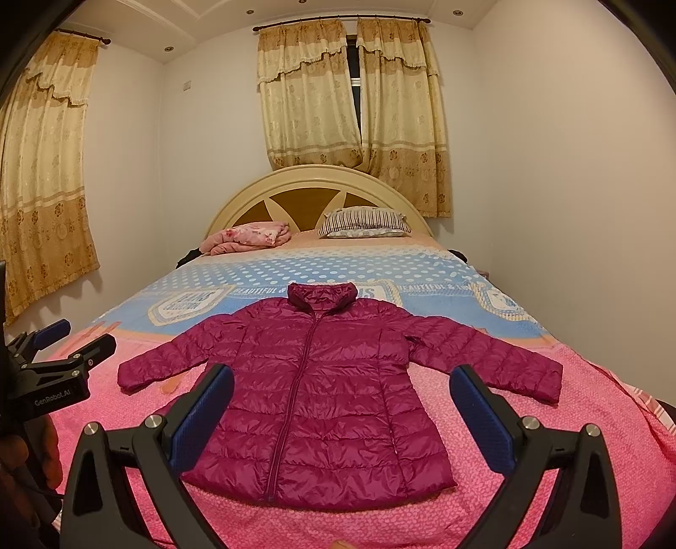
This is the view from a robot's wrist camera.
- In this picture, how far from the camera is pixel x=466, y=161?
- about 1.78 m
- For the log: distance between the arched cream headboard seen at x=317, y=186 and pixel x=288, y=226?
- about 0.39 m
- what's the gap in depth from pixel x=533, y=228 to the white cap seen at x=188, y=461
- not found
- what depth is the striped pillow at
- about 1.72 m
